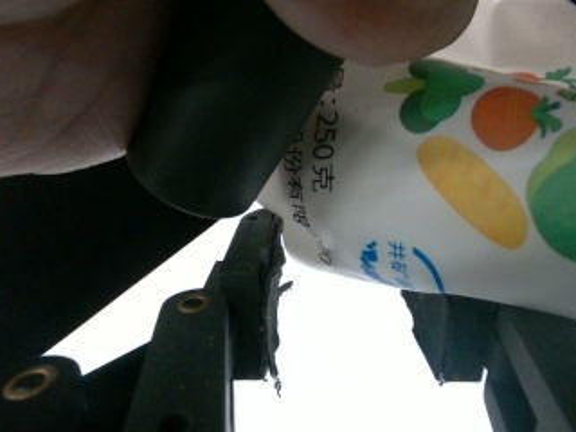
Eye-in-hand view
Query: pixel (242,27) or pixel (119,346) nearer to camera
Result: pixel (242,27)
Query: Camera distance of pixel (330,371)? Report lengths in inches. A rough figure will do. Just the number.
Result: 10
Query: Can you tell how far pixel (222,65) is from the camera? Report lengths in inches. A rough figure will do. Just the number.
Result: 3
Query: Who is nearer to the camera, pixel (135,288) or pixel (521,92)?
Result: pixel (521,92)
